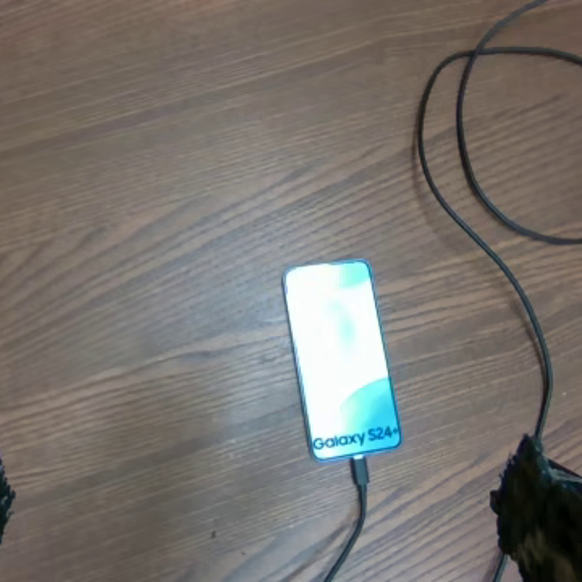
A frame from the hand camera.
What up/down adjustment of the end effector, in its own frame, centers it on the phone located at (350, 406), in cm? It's 20.0 cm down.
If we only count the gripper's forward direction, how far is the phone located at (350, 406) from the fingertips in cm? Roughly 27.2 cm.
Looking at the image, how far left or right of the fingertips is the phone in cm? Probably 7.1 cm right.
